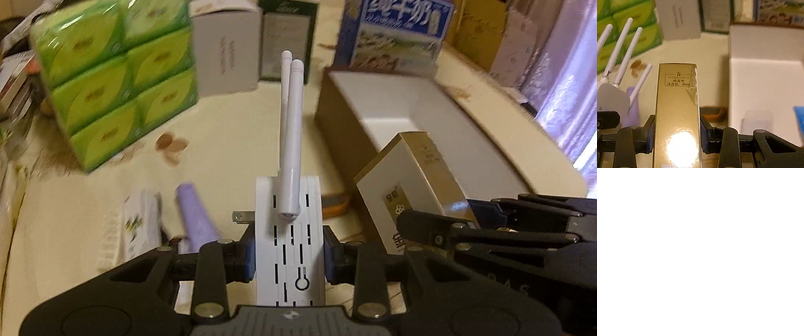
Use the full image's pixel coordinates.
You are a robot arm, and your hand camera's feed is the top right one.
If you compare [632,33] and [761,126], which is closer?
[761,126]

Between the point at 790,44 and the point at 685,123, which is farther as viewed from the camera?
the point at 790,44

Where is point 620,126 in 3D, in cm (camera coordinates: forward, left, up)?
(18.8, 9.1, -4.9)

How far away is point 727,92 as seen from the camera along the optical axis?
16.69 inches

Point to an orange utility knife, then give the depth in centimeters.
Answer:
(712,110), 36.7 centimeters

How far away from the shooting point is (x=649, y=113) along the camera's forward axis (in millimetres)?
391

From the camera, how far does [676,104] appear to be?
0.428ft

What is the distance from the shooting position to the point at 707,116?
1.171 ft

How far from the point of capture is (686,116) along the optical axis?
0.13m

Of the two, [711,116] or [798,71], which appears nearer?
[711,116]

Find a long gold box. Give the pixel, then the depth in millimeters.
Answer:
(677,109), 128 millimeters

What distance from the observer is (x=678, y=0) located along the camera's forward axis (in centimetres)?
51.8

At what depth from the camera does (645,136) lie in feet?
0.32

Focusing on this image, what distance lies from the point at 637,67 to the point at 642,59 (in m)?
0.04

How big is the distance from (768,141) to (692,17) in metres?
0.54

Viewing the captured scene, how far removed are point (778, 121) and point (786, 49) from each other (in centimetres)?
22.5

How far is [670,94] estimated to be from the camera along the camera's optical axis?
0.13m

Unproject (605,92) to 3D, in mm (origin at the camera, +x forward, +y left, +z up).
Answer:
(169, 99, -10)

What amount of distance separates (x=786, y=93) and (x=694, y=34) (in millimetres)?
360
